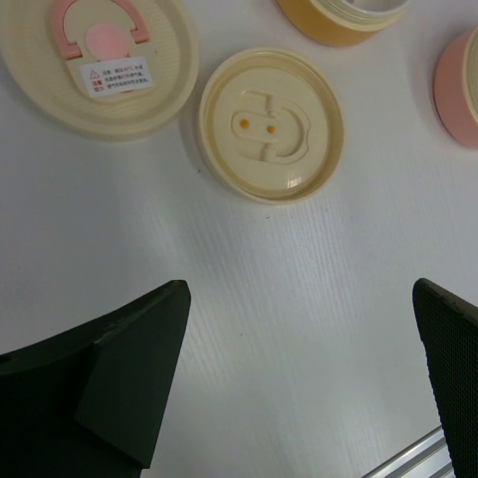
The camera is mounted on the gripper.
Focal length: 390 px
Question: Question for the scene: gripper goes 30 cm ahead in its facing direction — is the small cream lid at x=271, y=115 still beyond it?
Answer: No

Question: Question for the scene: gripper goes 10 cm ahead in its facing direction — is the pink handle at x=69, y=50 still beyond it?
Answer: Yes

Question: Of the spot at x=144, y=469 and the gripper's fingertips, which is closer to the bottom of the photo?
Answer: The spot at x=144, y=469 is closer to the bottom edge than the gripper's fingertips.

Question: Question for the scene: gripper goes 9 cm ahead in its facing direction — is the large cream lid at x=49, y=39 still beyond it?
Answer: Yes

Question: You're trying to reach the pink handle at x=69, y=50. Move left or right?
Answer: Confirmed: left.

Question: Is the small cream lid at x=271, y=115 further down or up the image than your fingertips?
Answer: The small cream lid at x=271, y=115 is further up in the image.

